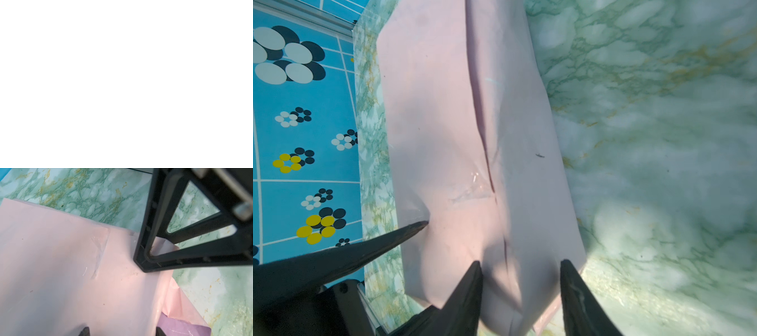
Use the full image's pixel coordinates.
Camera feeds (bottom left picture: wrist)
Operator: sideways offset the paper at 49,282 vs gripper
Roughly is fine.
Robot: Left: 6 cm
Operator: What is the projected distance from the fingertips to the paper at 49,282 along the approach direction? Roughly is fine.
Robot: 3 cm
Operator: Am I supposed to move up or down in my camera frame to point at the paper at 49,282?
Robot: Up
